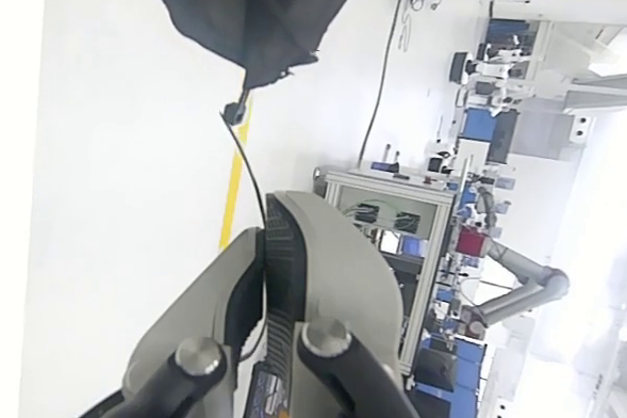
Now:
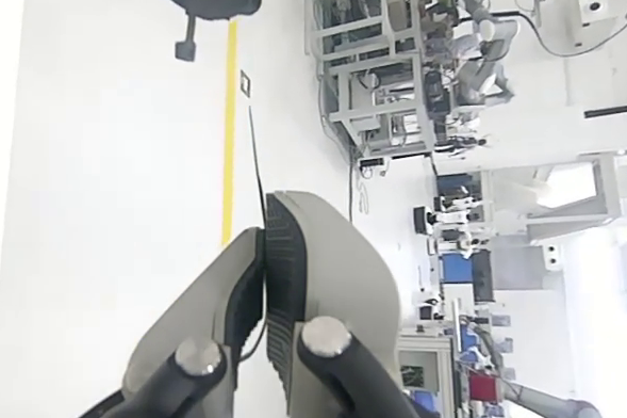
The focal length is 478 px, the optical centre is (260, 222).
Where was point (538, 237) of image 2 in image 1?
[574, 105]
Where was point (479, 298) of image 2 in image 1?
[492, 158]
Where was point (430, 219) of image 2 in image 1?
[469, 67]
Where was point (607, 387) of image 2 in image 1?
[582, 259]
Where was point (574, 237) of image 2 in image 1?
[611, 111]
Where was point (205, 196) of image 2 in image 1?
hidden
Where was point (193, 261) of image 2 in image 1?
[217, 75]
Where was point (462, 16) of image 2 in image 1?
out of view
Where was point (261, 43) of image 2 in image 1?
out of view
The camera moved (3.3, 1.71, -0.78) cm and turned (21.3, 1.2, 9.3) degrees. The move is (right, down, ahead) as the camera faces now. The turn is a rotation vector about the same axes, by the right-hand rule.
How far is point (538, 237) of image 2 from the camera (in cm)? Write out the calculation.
Match in image 1: (574, 105)
Lens distortion: small
Without the rotation = (574, 105) rotated by (-21.3, -1.2, -9.3) degrees = (541, 239)
Parallax in x = 541 - 538 = 3 px, too small to triangulate
Depth ≈ 591.5 cm
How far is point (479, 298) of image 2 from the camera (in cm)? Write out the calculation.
Match in image 1: (492, 158)
Lens distortion: small
Without the rotation = (492, 158) rotated by (-21.3, -1.2, -9.3) degrees = (482, 301)
Parallax in x = 482 - 479 = 3 px, too small to triangulate
Depth ≈ 594.8 cm
